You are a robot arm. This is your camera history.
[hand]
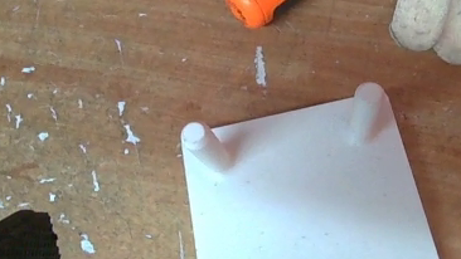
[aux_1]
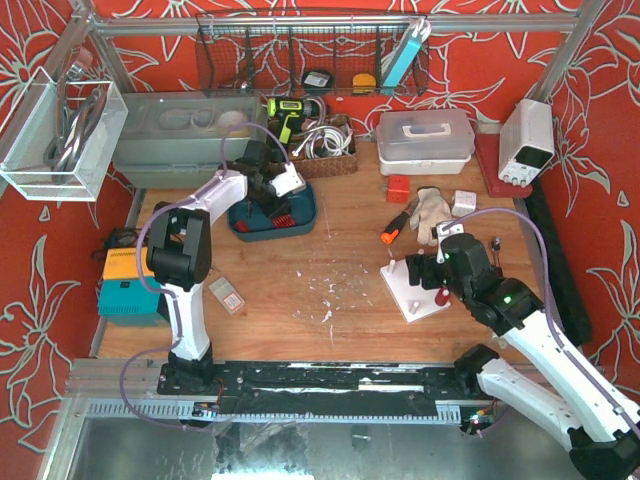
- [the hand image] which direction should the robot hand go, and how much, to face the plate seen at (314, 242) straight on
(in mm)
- right: 19 mm; down: 122 mm
